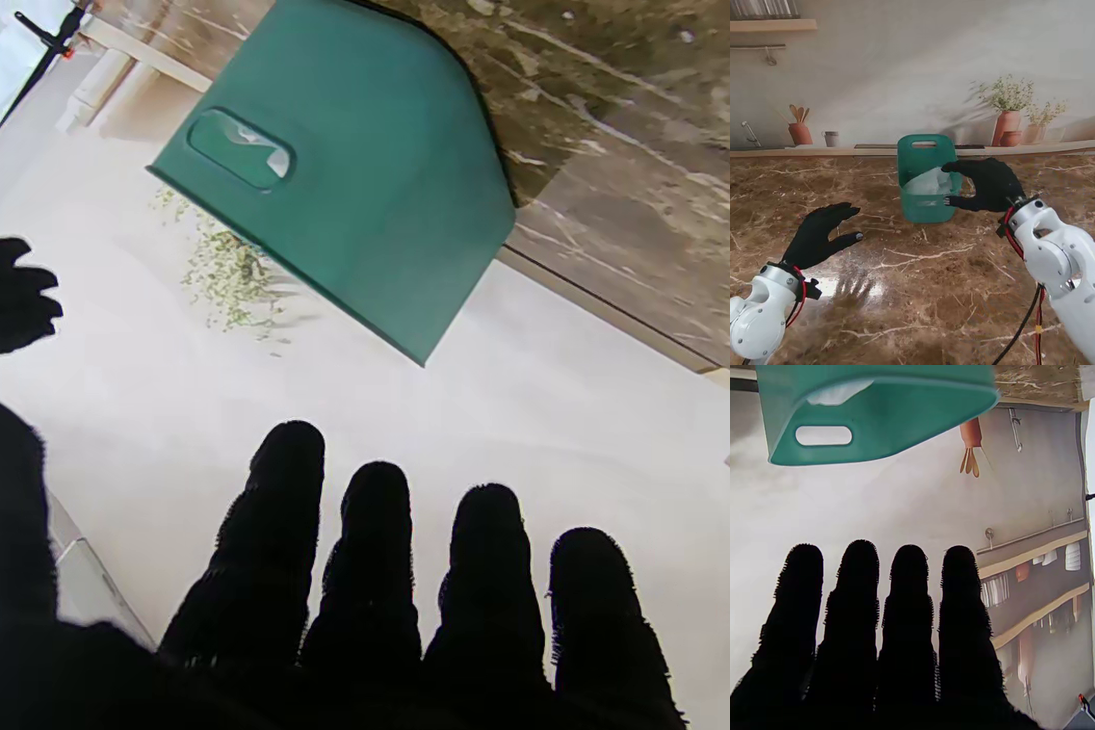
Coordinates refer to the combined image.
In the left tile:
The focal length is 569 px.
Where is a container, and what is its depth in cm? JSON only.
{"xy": [350, 177], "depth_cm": 29.5}
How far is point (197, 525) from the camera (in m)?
0.728
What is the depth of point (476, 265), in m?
0.452
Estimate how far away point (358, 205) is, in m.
0.303
